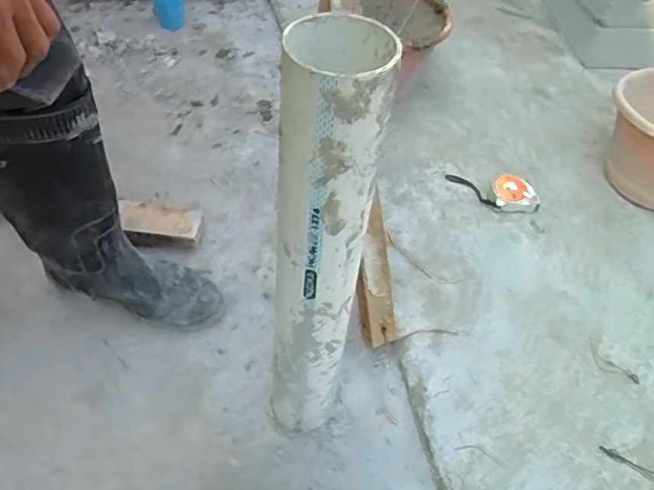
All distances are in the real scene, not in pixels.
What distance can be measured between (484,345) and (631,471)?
22.6 centimetres

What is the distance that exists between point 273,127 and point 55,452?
70.0 cm

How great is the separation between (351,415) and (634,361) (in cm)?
39.9

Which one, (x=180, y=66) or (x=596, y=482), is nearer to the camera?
(x=596, y=482)

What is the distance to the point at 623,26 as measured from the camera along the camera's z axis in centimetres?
118.0

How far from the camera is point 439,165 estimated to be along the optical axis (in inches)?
40.66

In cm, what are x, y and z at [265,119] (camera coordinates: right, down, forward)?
(-12.4, -25.5, 113.9)

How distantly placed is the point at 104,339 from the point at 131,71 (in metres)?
0.648

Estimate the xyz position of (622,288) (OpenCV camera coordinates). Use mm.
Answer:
(454, 67, 835)

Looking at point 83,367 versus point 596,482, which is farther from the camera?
point 83,367

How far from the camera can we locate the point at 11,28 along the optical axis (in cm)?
40.8

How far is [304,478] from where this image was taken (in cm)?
66.2

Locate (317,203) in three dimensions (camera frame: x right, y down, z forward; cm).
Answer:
(-0.7, -3.0, 40.7)

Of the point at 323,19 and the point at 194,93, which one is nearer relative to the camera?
the point at 323,19

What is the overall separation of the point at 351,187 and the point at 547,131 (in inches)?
33.29

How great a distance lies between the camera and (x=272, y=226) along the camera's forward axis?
0.923 metres

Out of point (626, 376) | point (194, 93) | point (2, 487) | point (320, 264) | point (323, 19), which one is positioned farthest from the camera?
point (194, 93)

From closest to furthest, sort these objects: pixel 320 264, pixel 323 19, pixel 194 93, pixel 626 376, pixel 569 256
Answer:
pixel 323 19 < pixel 320 264 < pixel 626 376 < pixel 569 256 < pixel 194 93

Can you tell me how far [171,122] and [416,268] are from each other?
1.879 feet

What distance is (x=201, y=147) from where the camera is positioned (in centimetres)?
107.1

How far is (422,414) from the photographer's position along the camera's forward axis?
694mm

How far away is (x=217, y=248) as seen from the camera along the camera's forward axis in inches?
35.02

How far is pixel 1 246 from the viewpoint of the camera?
0.885 meters
